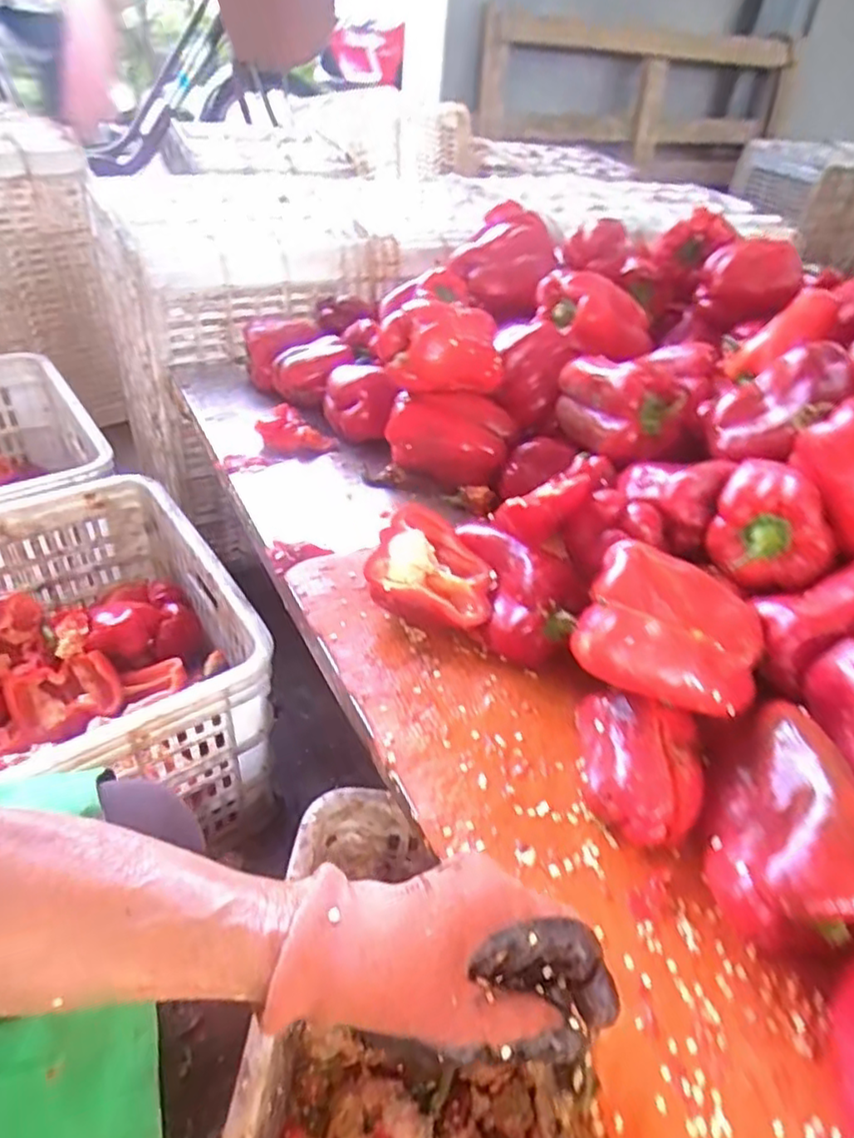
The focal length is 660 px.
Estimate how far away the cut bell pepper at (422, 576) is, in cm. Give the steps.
Edge pixels: (379, 540), (491, 612)
Real span: about 9.7 cm
Span in the image = sqrt((491 - 379)^2 + (612 - 540)^2) = 133 px
Distance = focal length * real span / span in the image = 660 * 9.7 / 133 = 48.1 cm
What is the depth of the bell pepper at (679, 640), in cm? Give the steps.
Edge pixels: (579, 616), (756, 690)
Real span: about 11.3 cm
Span in the image = sqrt((756 - 579)^2 + (690 - 616)^2) = 192 px
Distance = focal length * real span / span in the image = 660 * 11.3 / 192 = 38.8 cm
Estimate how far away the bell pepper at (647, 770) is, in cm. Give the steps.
Edge pixels: (637, 697), (638, 850)
Real span: about 8.8 cm
Span in the image = sqrt((638 - 637)^2 + (850 - 697)^2) = 153 px
Distance = focal length * real span / span in the image = 660 * 8.8 / 153 = 38.0 cm
